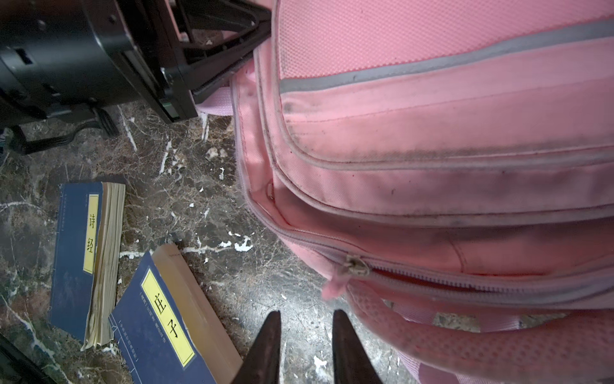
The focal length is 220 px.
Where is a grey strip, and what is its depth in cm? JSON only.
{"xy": [318, 83], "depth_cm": 14.3}
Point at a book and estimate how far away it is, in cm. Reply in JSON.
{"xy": [171, 336], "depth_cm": 21.4}
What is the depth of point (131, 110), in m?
0.289
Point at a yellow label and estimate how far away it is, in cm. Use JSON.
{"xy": [150, 285], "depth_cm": 22.5}
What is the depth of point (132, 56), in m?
0.107
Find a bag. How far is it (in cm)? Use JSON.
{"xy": [425, 117], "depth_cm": 12.4}
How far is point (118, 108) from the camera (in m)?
0.298
